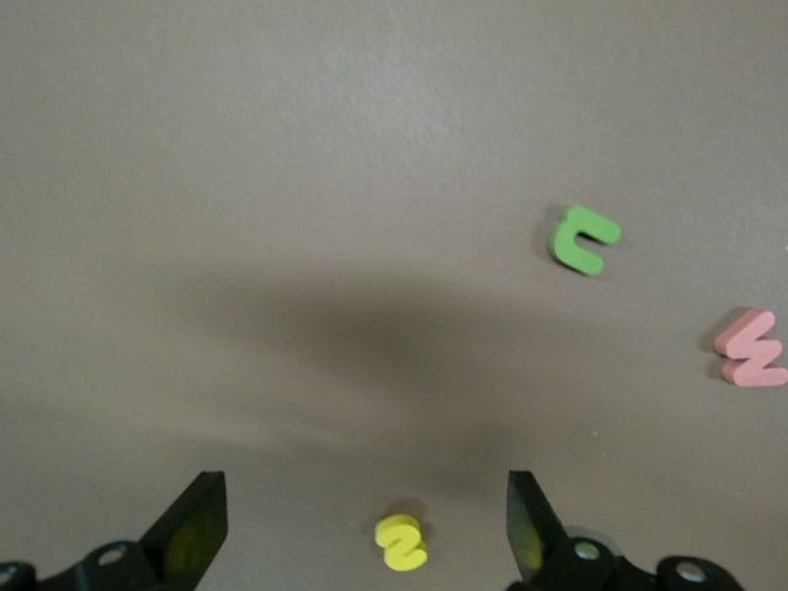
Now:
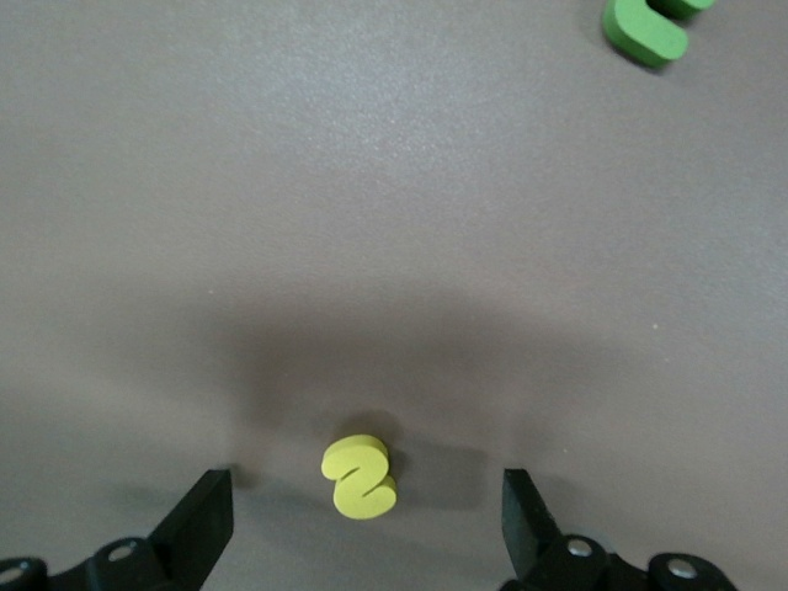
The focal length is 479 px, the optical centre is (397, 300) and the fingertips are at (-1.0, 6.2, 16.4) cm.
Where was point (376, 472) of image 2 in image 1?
[413, 540]
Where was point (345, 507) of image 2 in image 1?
[394, 564]
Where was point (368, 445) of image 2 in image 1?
[405, 523]
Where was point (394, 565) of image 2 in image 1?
out of view
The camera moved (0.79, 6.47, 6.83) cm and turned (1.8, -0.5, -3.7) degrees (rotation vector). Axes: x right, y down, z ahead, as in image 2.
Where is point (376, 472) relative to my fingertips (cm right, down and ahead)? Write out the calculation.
Match in image 1: (413, 540)
Lens distortion: small
With the camera's turn undone = (413, 540) rotated by (-1.8, 0.5, 3.7) degrees = (401, 560)
Parallax in y = 560 − 472 = 88 px
Pixels from centre = 560 − 300 = 260 px
Depth = (focal length × move down − pixels from centre × move ahead) / parallax = (479 × 6.47 − 260 × 6.83) / 88 = (3099.13 − 1775.8) / 88 = 1323.33 / 88 = 15.0 cm
Right of the camera = (x − centre x) × depth / focal length = (376 − 397) × 15.0 / 479 = -0.7 cm
Down from the camera = (y − centre y) × depth / focal length = (472 − 300) × 15.0 / 479 = 5.4 cm
Offset = (right, down, depth) − fingertips = (-0.7, 5.4, 15.0) − (-1.0, 6.2, 16.4) = (0.3, -0.8, -1.4) cm
If I closed now, would that point be between the fingertips? yes
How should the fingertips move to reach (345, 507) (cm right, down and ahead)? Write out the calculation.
Match in image 1: (394, 564)
Lens distortion: small
With the camera's turn undone = (394, 564) rotated by (-1.8, 0.5, 3.7) degrees = (380, 583)
Parallax in y = 583 − 507 = 76 px
Pixels from centre = 583 − 300 = 283 px
Depth = (focal length × move down − pixels from centre × move ahead) / parallax = (479 × 6.47 − 283 × 6.83) / 76 = (3099.13 − 1932.89) / 76 = 1166.24 / 76 = 15.3 cm
Right of the camera = (x − centre x) × depth / focal length = (345 − 397) × 15.3 / 479 = -1.7 cm
Down from the camera = (y − centre y) × depth / focal length = (507 − 300) × 15.3 / 479 = 6.6 cm
Offset = (right, down, depth) − fingertips = (-1.7, 6.6, 15.3) − (-1.0, 6.2, 16.4) = (-0.7, 0.4, -1.1) cm
If I closed now, would that point be between the fingertips? yes
